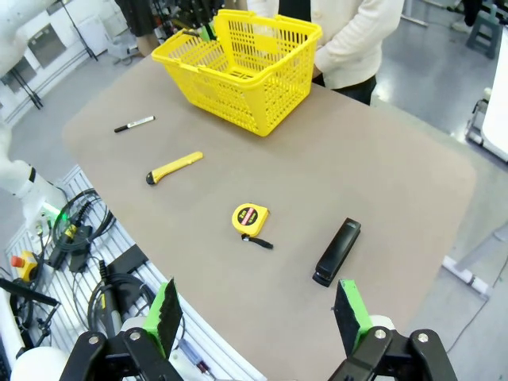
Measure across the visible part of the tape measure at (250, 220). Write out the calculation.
True size ≈ 7.4 cm
Opposite edges: (248, 203), (253, 241)
Size in pixels = √((253 - 248)² + (241 - 203)²) = 38 px
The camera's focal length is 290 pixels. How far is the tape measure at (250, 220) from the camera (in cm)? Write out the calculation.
Distance = focal length · true size / size in pixels = 290 · 7.4 / 38 = 56.5 cm
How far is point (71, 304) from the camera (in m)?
0.68
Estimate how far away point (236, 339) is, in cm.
44.0
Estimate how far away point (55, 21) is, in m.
2.71
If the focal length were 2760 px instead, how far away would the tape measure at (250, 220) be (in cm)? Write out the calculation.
Distance = focal length · true size / size in pixels = 2760 · 7.4 / 38 = 537.5 cm
